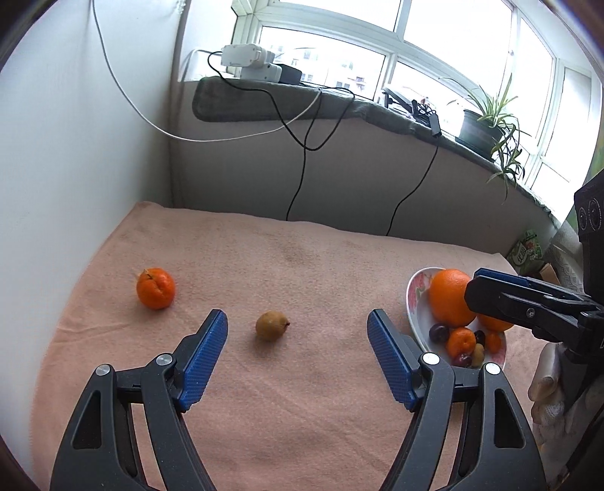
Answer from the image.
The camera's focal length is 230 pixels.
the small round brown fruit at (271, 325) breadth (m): 0.026
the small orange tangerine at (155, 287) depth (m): 0.183
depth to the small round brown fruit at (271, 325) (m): 0.190
